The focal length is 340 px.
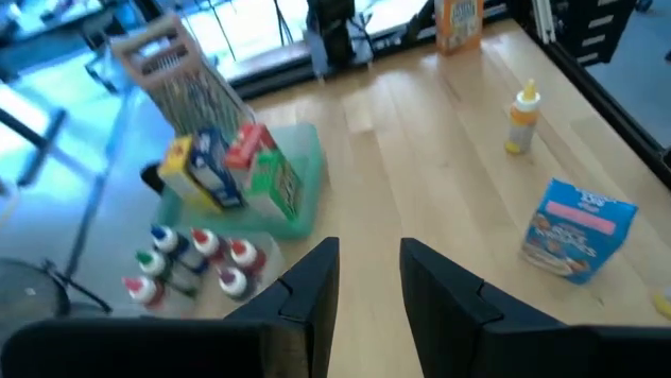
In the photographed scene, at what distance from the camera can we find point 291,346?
4.7 cm

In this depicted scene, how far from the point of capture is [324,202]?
552mm

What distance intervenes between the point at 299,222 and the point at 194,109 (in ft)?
0.98

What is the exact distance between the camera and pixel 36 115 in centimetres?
283.3

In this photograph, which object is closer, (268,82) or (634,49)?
(268,82)

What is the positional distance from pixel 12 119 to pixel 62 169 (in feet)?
1.54

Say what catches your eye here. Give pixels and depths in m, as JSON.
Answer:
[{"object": "grater", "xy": [185, 76], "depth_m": 0.559}]

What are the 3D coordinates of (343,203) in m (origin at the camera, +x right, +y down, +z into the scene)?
(0.012, 0.023, 0.541)

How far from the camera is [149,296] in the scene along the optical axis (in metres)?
0.43

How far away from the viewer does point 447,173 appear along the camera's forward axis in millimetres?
522

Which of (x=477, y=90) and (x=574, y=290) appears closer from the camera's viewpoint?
(x=574, y=290)

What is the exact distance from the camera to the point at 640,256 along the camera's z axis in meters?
0.39

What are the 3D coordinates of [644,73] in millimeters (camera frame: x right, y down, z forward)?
(1388, -517, 1529)

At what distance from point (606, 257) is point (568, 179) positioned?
173 mm

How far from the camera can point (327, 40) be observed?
68.0 cm

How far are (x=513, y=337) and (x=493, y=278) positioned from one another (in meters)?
0.42

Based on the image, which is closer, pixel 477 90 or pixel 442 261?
pixel 442 261

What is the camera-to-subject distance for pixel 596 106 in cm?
52.8
